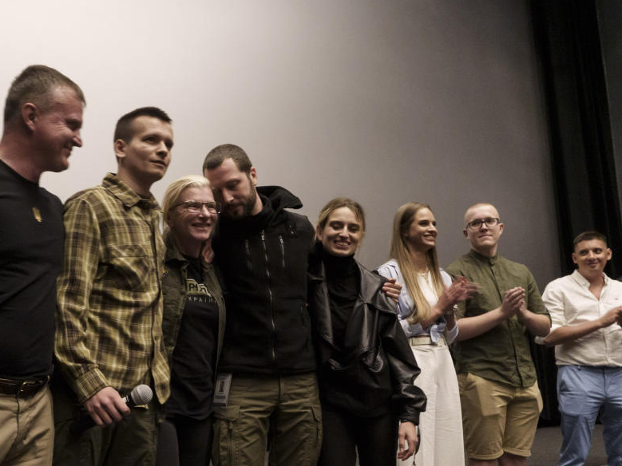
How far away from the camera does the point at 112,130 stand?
3922mm

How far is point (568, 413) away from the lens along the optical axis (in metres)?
3.11

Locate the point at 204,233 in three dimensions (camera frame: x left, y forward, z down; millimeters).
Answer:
(305, 1925, 1)

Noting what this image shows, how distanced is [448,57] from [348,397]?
168 inches

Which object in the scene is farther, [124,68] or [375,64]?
[375,64]

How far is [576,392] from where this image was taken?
312 cm

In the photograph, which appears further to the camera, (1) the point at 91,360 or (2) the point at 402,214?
(2) the point at 402,214

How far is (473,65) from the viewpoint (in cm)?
590

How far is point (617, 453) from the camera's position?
3.14m

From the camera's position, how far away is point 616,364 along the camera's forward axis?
3.13 m

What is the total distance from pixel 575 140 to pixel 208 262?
199 inches

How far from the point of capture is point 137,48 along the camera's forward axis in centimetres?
412

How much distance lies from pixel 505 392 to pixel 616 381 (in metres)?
0.71

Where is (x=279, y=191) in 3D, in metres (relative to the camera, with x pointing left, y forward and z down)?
(0.10, 2.25, -0.14)

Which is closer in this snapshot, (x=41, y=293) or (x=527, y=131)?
(x=41, y=293)

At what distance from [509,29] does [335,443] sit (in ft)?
16.9

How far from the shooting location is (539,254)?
595cm

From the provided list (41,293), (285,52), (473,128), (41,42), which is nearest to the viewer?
(41,293)

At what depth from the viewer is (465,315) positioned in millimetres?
2920

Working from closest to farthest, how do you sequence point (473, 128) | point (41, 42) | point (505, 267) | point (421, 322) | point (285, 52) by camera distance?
point (421, 322) → point (505, 267) → point (41, 42) → point (285, 52) → point (473, 128)

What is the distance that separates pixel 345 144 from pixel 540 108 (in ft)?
7.86

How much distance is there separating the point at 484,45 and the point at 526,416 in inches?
160

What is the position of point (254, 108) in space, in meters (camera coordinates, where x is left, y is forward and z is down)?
(0.38, 4.56, -0.84)
